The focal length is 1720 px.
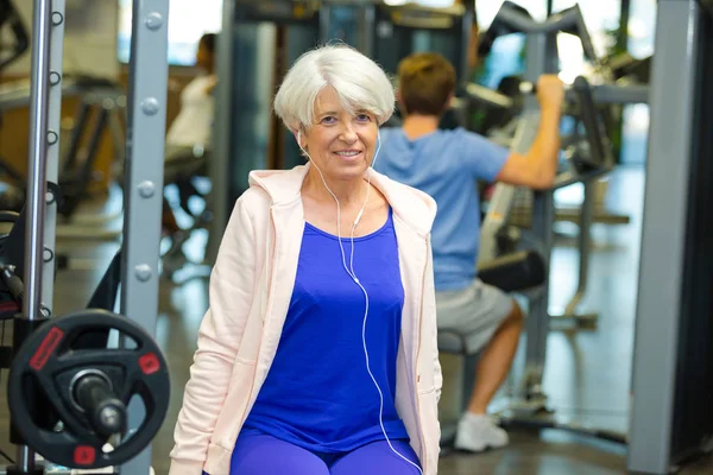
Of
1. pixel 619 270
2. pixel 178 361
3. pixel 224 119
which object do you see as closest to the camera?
pixel 178 361

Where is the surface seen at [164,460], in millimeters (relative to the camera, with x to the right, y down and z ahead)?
(-566, 657, 5058)

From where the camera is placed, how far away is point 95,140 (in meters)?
12.6

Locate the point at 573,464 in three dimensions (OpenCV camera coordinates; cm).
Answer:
(67, 70, 528)

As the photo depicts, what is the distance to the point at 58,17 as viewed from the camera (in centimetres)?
322

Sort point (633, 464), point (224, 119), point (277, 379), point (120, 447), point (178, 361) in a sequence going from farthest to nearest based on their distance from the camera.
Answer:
point (224, 119), point (178, 361), point (633, 464), point (277, 379), point (120, 447)

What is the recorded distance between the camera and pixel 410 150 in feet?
17.4

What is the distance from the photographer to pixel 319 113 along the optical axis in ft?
10.6

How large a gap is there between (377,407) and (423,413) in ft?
0.30

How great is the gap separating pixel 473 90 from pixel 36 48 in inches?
154

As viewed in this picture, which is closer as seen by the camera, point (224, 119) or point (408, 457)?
point (408, 457)

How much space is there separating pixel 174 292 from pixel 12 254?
20.6 ft

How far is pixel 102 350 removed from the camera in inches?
98.0

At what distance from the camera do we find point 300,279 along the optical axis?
315cm

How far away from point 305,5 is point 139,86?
731 centimetres

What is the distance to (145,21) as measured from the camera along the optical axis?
3.18 metres

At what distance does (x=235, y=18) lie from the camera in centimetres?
1048

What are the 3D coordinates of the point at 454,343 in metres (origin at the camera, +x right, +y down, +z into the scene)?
(0.30, 0.33, 5.27)

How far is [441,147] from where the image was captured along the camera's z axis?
17.2 ft

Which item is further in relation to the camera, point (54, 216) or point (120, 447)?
point (54, 216)

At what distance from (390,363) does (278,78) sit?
7895mm

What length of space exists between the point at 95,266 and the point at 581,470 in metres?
3.76

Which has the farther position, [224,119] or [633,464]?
[224,119]
